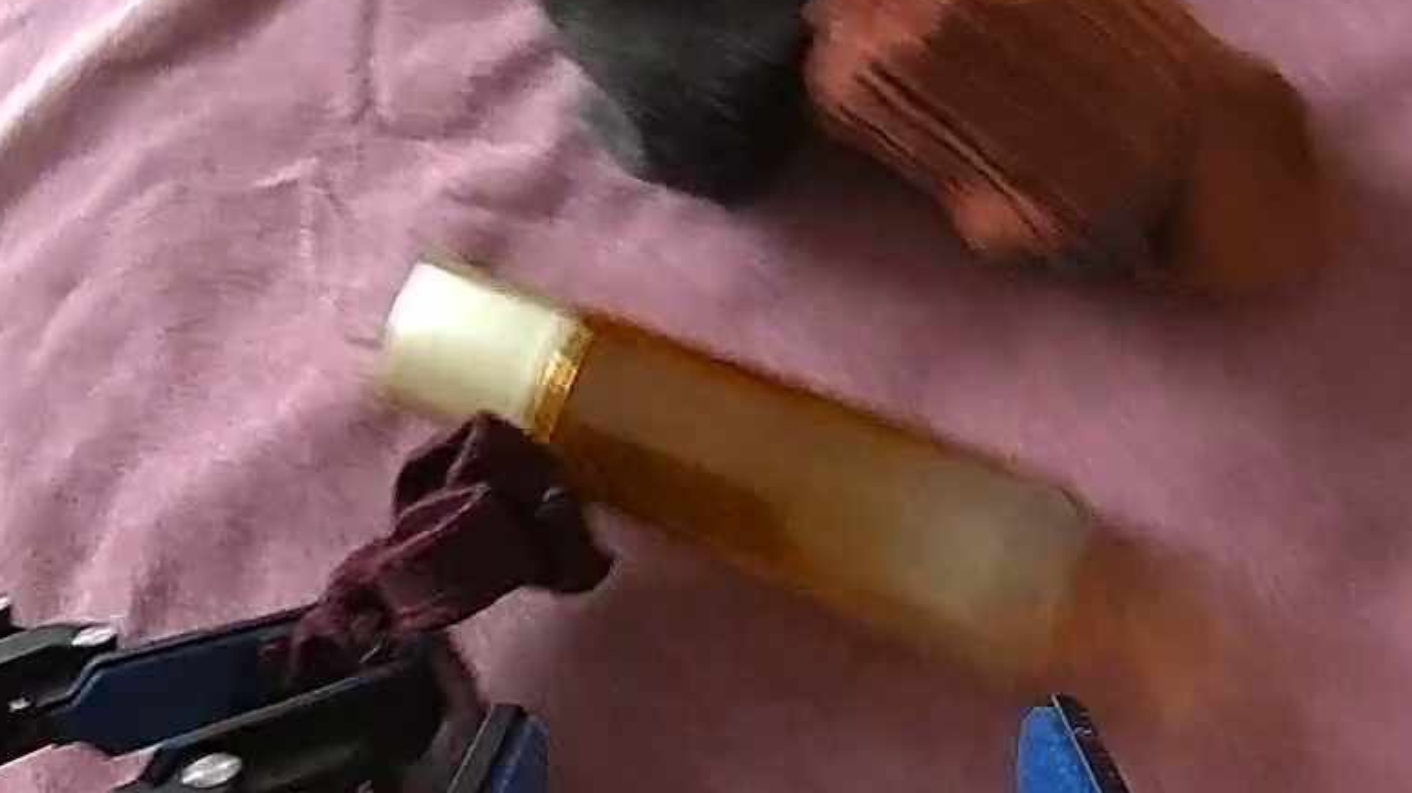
What does the bottle measure across (centimetres)? Just the number. 2.7
